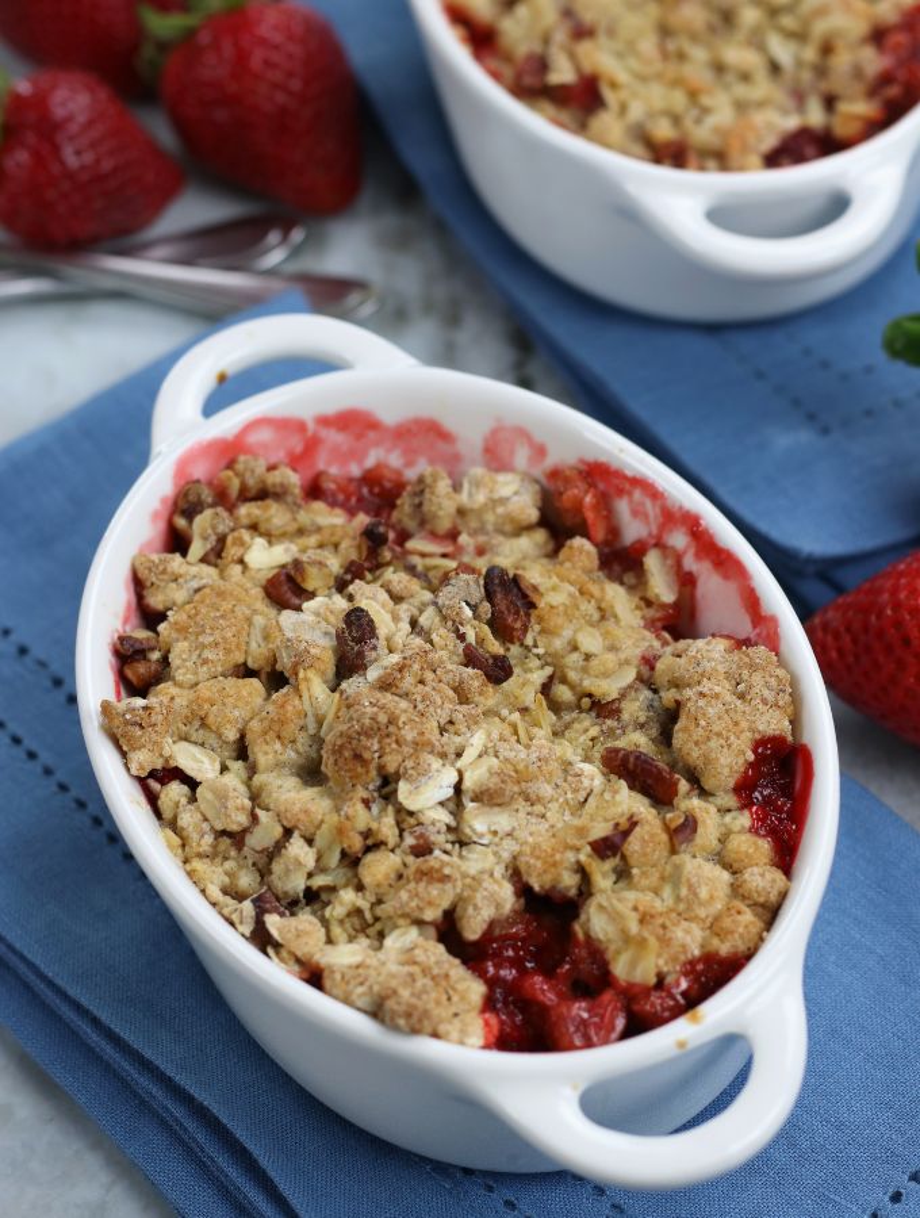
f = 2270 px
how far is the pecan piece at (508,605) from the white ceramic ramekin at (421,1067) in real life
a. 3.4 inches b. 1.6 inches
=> a
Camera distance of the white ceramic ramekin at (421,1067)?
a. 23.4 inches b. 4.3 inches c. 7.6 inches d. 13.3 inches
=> d
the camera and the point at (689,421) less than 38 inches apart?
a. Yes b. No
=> a
